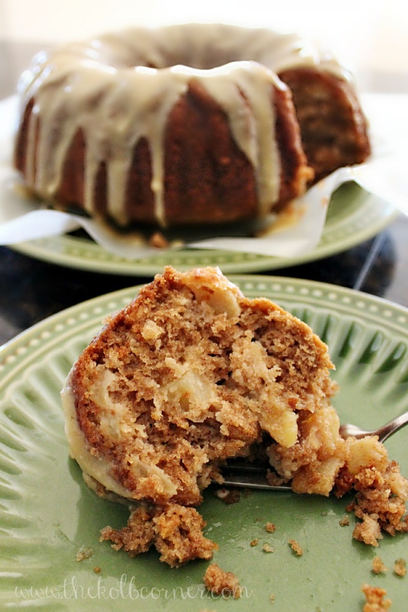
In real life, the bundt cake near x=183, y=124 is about 0.232 metres long.
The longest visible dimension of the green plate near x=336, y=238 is 0.241 metres.
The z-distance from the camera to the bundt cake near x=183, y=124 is 0.624 metres.
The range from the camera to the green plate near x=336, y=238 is 0.609 metres.
